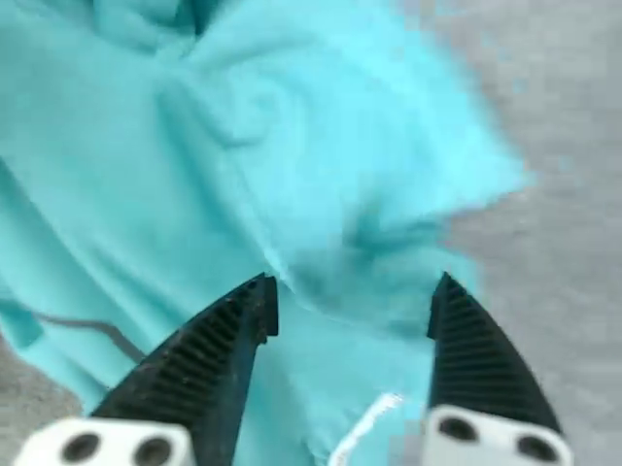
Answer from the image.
Q1. In the actual world, the spot at pixel (561, 83) is how far from the spot at pixel (128, 401)?
A1. 5.4 in

Q2. What distance is the spot at pixel (271, 60) from the camera at?
A2. 5.1 in

Q3. closest to cam between the spot at pixel (456, 320) and the spot at pixel (253, 108)?
A3. the spot at pixel (456, 320)

Q4. Depth-wise, which is further back, the spot at pixel (128, 401) or the spot at pixel (570, 34)?
A4. the spot at pixel (570, 34)

Q5. what depth is the spot at pixel (342, 165) at
A5. 5.5 in

Q6. Determine the distance from the spot at pixel (570, 34) to the spot at pixel (253, 108).
A6. 3.6 in

